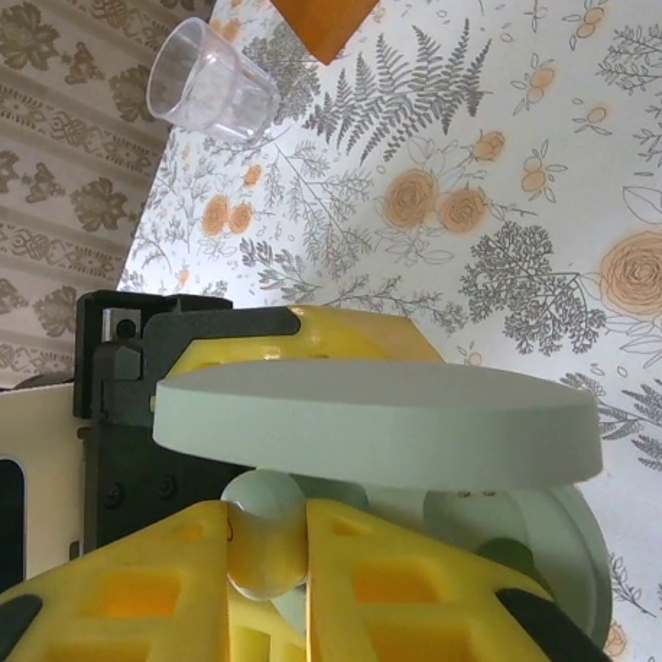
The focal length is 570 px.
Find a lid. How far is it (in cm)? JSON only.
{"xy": [437, 427], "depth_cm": 5.4}
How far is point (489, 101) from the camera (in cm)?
33.7
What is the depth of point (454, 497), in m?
0.08
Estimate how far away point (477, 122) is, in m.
0.34
